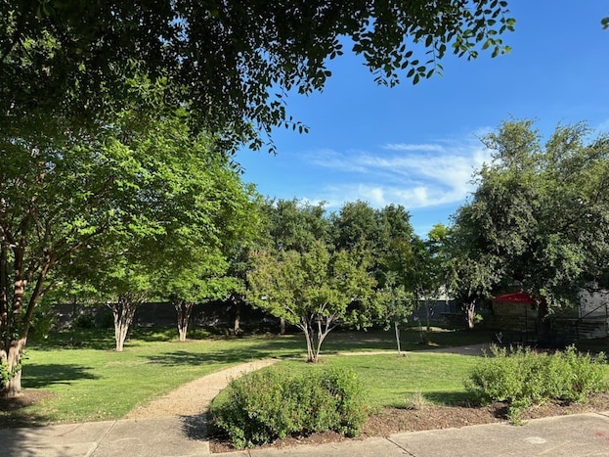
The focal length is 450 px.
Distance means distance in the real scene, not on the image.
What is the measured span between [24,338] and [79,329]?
77.8 feet

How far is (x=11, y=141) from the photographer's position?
5918mm

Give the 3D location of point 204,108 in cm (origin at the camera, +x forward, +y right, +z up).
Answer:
(464, -103, 124)

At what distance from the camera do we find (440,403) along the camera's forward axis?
661cm

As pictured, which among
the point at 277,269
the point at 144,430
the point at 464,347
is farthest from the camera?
the point at 464,347

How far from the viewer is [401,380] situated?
11.0 metres

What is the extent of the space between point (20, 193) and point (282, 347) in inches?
623

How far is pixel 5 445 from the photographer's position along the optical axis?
5.41 metres

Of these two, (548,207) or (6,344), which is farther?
(548,207)

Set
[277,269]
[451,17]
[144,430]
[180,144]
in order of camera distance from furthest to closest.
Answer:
[277,269] → [180,144] → [144,430] → [451,17]

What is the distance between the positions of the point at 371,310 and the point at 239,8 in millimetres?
13614

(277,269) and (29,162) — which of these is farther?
(277,269)

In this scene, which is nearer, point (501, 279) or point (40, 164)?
point (40, 164)

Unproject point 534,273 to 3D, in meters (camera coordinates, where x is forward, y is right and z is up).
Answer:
(17.53, 8.95, -1.75)

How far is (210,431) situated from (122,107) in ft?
13.2

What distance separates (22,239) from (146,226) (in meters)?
3.40

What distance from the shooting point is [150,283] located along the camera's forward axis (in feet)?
63.3

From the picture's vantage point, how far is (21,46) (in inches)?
162

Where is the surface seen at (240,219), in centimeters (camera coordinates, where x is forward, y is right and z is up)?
(913, -129, 18)

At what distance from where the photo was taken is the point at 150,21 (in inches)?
158

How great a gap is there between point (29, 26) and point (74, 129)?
178 centimetres

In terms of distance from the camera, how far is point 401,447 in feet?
15.9

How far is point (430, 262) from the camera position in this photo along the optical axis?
2102cm
